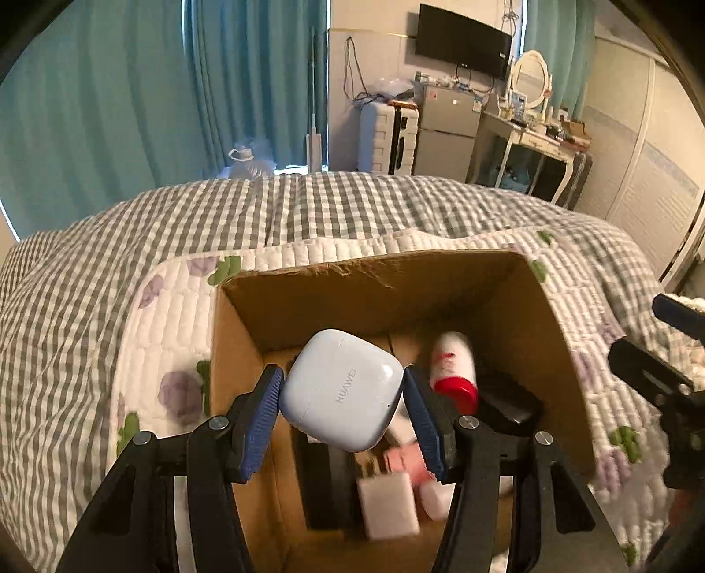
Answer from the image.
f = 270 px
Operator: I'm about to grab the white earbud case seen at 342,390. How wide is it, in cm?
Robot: That'd be about 4.8 cm.
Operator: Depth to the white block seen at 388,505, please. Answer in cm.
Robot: Approximately 15.2 cm.
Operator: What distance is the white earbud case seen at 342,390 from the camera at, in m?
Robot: The camera is 0.107 m from the white earbud case seen at 342,390.
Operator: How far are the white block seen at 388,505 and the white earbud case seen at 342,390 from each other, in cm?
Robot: Straight line: 12.3 cm.
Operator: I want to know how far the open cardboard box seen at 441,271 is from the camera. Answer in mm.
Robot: Roughly 181 mm from the viewpoint.
